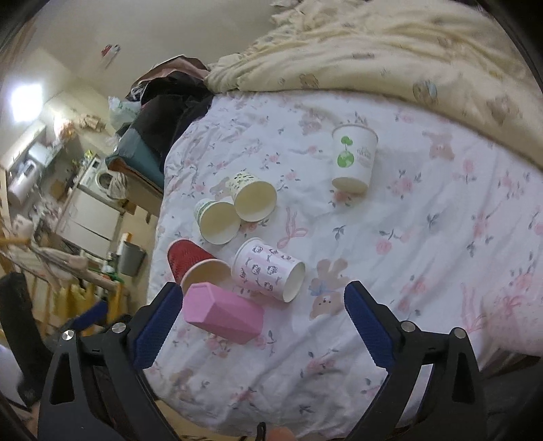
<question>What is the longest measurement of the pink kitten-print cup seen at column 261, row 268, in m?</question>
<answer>I'd put the pink kitten-print cup seen at column 261, row 268 at 0.09 m.</answer>
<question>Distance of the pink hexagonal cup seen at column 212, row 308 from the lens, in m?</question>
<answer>Its depth is about 0.20 m.</answer>
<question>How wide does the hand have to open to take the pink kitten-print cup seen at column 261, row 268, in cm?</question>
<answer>Looks like 5 cm.</answer>
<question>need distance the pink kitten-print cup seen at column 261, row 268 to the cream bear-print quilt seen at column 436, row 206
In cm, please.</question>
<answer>I'd say 23 cm.</answer>
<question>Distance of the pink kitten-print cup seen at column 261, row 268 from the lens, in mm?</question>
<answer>The camera is 235 mm from the pink kitten-print cup seen at column 261, row 268.</answer>
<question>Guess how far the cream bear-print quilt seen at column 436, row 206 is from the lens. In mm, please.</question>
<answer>Depth: 189 mm.</answer>
